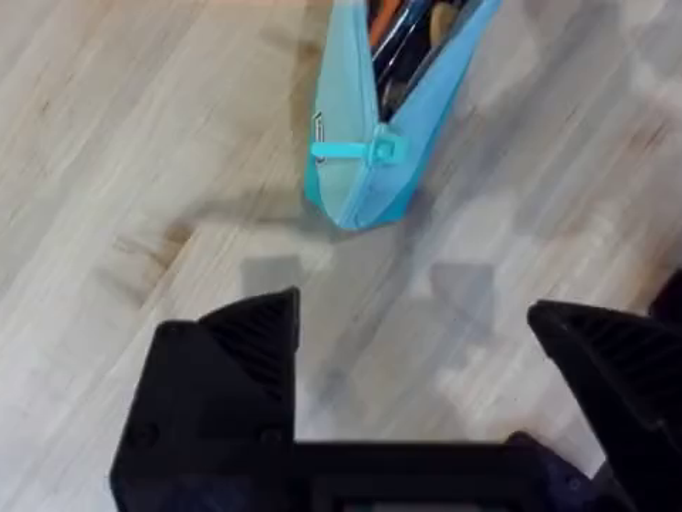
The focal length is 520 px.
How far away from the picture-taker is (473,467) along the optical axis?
0.332ft

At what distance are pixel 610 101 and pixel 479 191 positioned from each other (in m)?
0.119

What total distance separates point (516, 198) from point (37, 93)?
37.2 cm

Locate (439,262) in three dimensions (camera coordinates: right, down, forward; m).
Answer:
(0.075, 0.005, 0.404)

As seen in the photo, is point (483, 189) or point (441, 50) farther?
point (483, 189)

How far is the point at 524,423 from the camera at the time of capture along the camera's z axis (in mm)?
413

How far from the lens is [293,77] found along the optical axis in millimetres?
391

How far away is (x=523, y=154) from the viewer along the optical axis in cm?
40.7

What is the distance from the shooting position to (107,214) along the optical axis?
0.382 metres

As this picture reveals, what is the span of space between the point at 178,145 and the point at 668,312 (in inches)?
15.45

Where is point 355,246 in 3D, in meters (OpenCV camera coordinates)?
(0.011, -0.007, 0.398)

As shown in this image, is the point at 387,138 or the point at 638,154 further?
the point at 638,154

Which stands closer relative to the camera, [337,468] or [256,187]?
[337,468]

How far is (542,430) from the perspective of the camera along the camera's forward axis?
1.359 ft

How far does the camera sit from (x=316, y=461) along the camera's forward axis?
10.3 centimetres

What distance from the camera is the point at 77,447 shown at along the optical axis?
0.384 metres

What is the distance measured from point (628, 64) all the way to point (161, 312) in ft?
1.317

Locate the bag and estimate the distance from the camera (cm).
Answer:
(397, 105), 31.4 cm
